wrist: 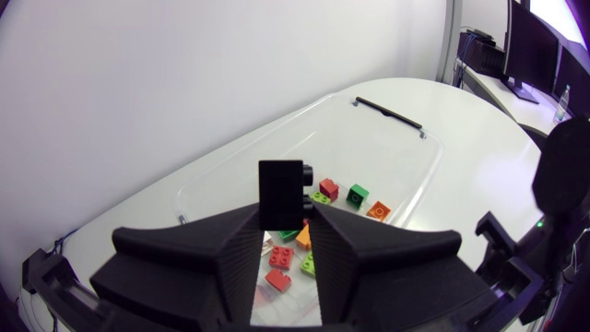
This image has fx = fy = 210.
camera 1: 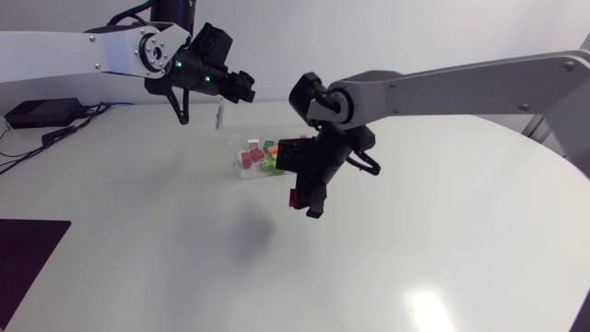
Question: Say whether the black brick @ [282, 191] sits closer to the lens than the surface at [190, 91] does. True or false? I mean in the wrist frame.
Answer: True

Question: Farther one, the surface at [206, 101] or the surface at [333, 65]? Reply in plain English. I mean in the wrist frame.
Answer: The surface at [333, 65] is further away.

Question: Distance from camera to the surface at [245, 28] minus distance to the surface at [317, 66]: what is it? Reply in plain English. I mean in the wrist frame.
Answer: About -18.0 centimetres.

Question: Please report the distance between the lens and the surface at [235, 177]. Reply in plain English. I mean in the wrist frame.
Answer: Roughly 24.7 centimetres from the viewpoint.

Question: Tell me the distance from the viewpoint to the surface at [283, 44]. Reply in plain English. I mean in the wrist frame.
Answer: Around 48.5 centimetres.

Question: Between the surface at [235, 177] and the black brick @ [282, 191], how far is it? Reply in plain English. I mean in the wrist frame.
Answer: ~16.2 centimetres

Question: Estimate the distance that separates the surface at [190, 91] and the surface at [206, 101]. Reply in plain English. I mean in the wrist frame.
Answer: That's roughly 4.8 centimetres.

